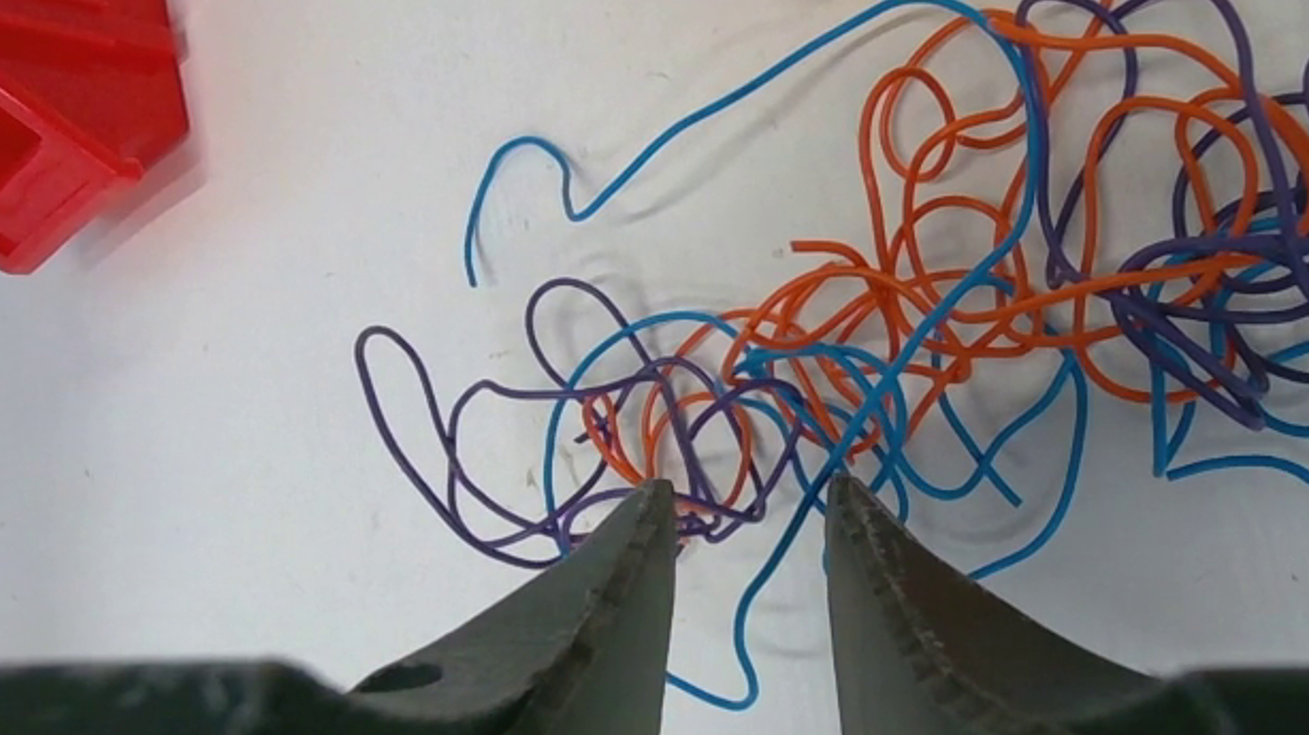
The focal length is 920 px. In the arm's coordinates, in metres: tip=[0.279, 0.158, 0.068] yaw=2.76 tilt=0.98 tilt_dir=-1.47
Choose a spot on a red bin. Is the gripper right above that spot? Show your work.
Red bin: at (20, 107)
Going straight down, the gripper lands at: (902, 455)
Gap right in the image ≈ -0.290 m
Gap up in the image ≈ 0.102 m
Image right, in the arm's axes = (cos(yaw), sin(yaw)) = (cos(2.76), sin(2.76)) = (-0.928, 0.372)
Image up, in the arm's axes = (-sin(yaw), cos(yaw)) = (-0.372, -0.928)
Move = gap right × image right + gap up × image up = -0.290 × (-0.928, 0.372) + 0.102 × (-0.372, -0.928) = (0.231, -0.203) m
New position = tip + move = (0.279, 0.158) + (0.231, -0.203) = (0.510, -0.045) m
Distance to move = √(0.231² + (-0.203)²) = 0.308 m
Lined up (within 0.02 m)? 0.308 ≥ 0.02, so no
